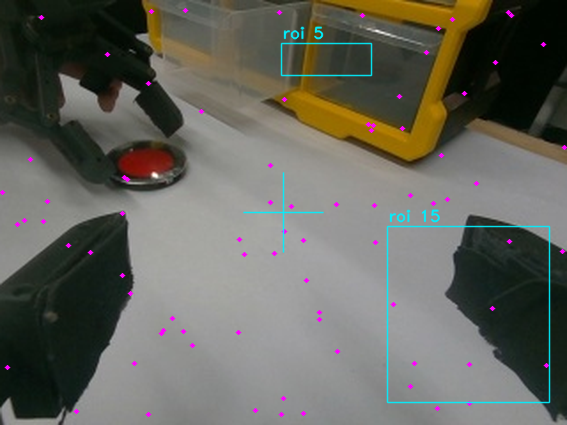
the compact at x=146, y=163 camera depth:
0.281 m
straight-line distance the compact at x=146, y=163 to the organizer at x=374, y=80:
0.201 m
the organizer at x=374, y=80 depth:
0.332 m
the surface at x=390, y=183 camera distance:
0.315 m
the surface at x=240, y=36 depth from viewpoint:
0.297 m
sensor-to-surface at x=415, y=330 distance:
0.201 m
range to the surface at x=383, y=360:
0.185 m
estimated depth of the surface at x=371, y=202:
0.289 m
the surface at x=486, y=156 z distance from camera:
0.370 m
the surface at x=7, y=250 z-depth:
0.208 m
